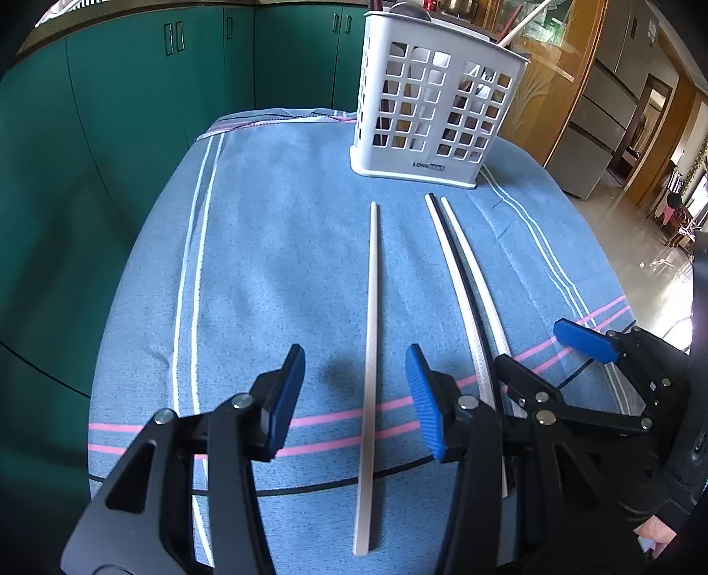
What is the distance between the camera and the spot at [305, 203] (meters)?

0.214 m

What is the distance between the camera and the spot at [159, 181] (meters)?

0.546 m

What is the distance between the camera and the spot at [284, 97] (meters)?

1.164 m

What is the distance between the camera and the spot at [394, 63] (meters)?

0.159 m

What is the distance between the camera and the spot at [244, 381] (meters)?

0.130 m

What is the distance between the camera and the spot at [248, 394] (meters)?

0.079 m

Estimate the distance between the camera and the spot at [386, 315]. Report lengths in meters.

0.165 m

